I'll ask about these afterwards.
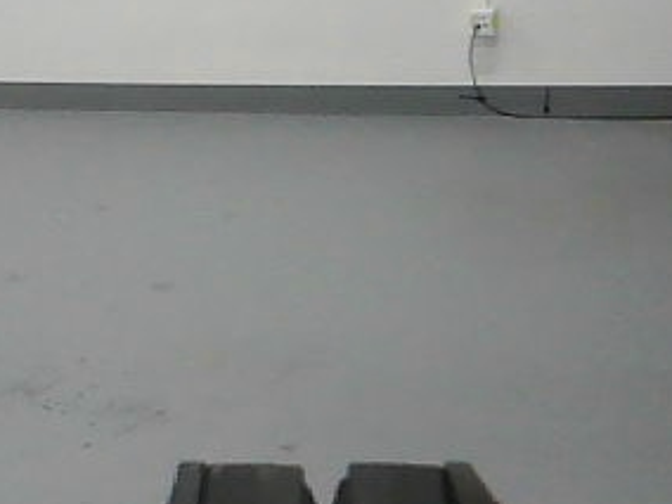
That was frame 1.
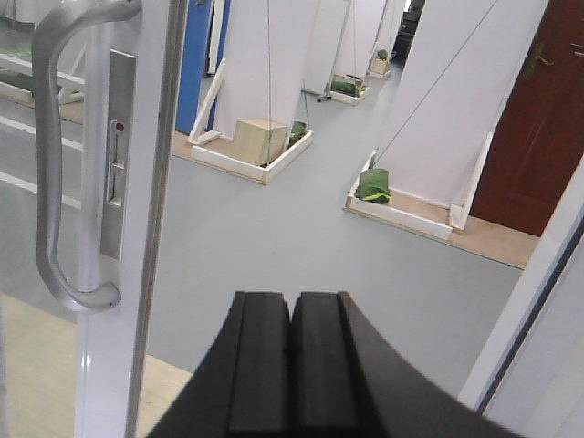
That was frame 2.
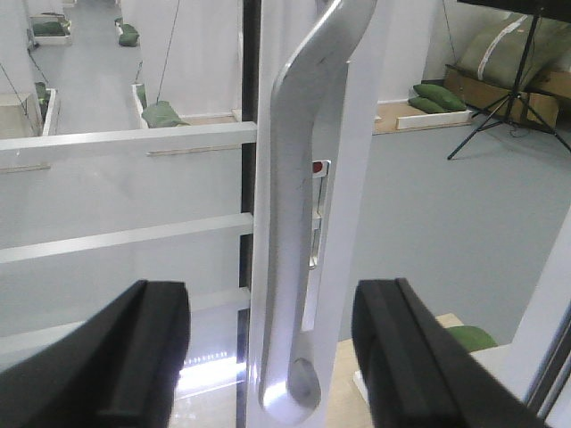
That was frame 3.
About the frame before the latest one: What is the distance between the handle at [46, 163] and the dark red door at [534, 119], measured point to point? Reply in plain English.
About 2.9 m.
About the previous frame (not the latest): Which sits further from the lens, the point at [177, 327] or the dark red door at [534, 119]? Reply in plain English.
The dark red door at [534, 119], by depth.
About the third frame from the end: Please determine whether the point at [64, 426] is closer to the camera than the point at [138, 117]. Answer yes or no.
yes
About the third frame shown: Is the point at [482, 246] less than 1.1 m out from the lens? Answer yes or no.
no
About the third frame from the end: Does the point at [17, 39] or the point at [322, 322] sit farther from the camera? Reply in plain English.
My answer is the point at [17, 39].
